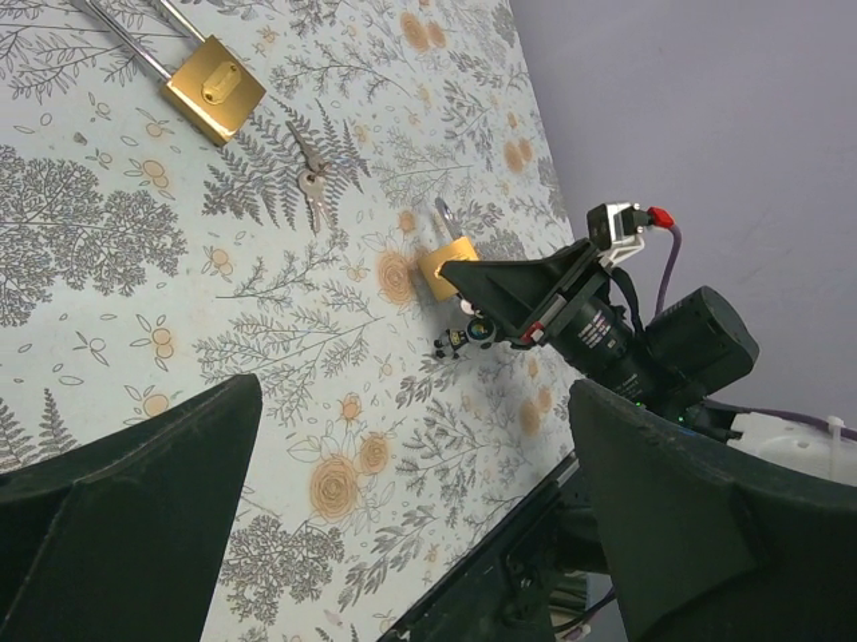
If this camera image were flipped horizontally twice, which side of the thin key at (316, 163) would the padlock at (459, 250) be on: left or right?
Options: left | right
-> right
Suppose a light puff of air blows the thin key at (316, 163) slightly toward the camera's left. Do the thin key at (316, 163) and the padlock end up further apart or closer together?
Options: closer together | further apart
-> further apart
